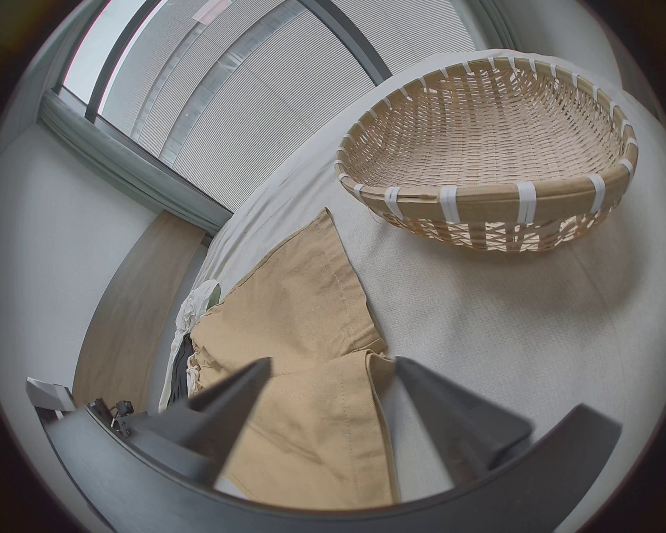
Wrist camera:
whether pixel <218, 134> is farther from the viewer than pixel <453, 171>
yes

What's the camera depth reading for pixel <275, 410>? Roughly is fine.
~120 millimeters

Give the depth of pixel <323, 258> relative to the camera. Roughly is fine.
~236 millimeters

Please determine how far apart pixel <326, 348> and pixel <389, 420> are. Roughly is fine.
~78 millimeters

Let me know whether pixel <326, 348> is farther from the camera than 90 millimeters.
yes

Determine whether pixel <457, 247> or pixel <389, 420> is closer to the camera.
pixel <389, 420>

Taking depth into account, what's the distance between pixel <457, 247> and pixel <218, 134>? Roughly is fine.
~1350 millimeters

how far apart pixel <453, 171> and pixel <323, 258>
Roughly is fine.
~191 millimeters

